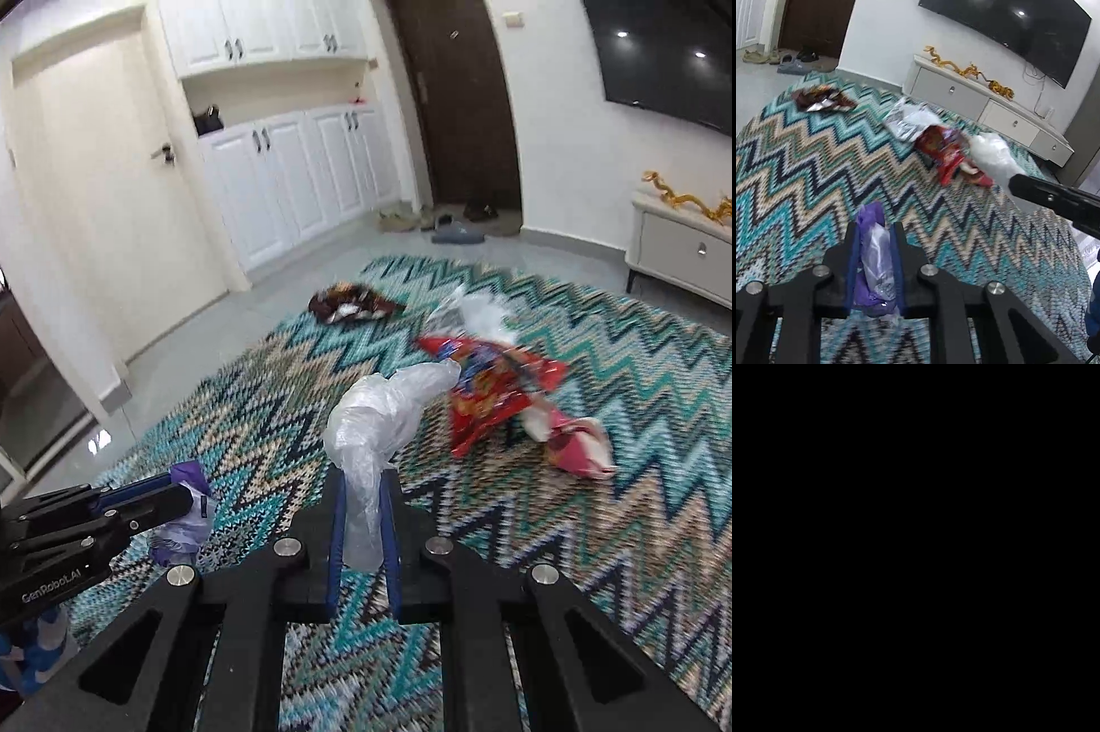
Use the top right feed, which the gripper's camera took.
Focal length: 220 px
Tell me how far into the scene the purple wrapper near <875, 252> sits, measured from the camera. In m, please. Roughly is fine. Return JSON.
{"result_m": 0.11}
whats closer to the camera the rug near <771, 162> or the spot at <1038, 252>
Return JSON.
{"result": "rug near <771, 162>"}
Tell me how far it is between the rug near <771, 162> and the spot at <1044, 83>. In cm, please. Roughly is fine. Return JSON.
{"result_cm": 228}
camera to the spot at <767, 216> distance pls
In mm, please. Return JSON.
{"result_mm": 155}
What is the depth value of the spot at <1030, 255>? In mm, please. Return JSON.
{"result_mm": 264}
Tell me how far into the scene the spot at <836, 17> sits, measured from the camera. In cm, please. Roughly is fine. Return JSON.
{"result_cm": 175}
